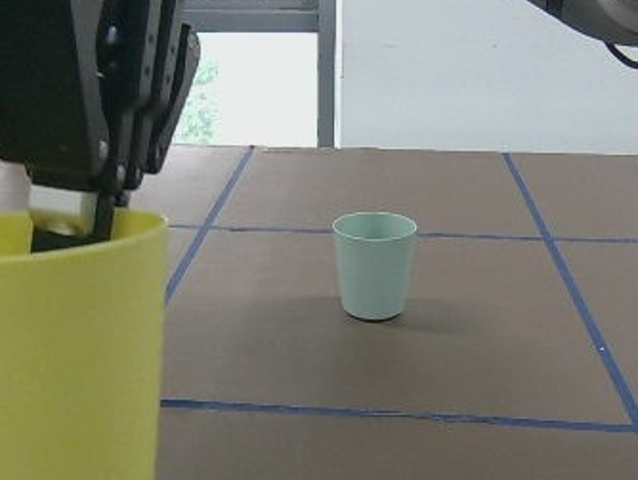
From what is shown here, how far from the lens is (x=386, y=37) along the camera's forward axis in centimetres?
259.1

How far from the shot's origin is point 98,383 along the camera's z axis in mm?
255

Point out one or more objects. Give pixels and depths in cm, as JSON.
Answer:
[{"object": "yellow cup", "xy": [33, 377], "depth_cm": 24.4}]

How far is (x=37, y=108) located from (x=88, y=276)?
0.048 m

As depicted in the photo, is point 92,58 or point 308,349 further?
point 308,349

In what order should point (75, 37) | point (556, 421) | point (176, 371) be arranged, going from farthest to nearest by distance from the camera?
point (176, 371), point (556, 421), point (75, 37)

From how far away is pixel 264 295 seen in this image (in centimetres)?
86.6

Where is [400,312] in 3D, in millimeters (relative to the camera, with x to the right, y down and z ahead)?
(76, 68, 830)

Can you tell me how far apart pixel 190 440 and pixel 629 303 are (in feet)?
1.525

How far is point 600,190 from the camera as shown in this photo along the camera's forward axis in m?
1.215

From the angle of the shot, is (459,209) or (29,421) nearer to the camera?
(29,421)

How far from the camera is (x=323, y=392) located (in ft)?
2.270

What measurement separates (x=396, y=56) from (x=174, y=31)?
2.401 metres

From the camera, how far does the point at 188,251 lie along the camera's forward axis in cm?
97.3

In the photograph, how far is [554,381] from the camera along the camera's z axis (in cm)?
71.7

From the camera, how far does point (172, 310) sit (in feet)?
2.718

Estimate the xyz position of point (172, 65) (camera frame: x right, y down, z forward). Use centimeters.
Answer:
(-4.6, -5.4, 27.6)

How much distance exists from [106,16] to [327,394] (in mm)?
492
